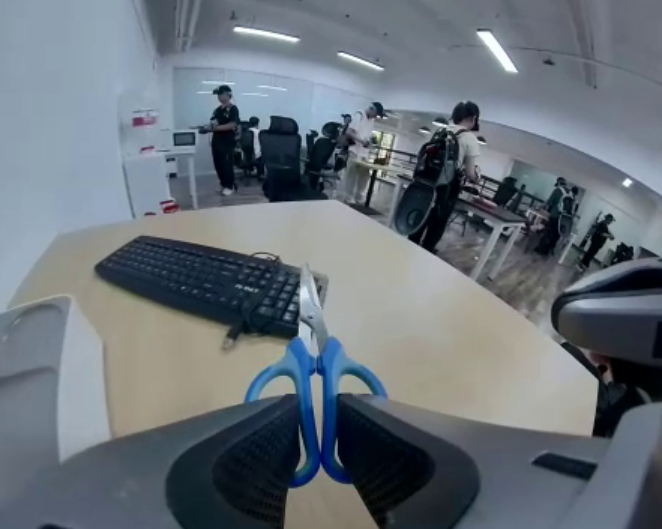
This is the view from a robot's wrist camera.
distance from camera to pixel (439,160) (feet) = 5.4
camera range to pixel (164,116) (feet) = 10.6
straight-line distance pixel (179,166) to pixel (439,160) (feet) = 15.6
